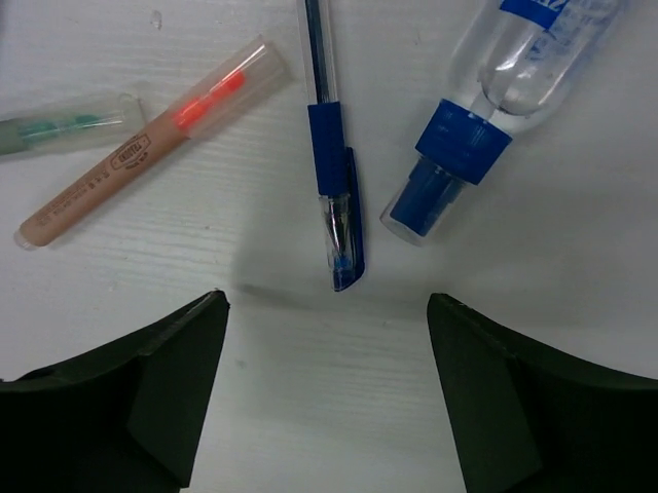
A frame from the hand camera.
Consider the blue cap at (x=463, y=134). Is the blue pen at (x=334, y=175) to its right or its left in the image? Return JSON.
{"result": "left"}
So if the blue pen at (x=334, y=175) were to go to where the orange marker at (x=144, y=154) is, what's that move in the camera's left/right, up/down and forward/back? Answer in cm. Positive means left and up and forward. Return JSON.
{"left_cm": 6, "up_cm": 1, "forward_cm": 1}
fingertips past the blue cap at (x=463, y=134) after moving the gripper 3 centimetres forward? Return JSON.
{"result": true}
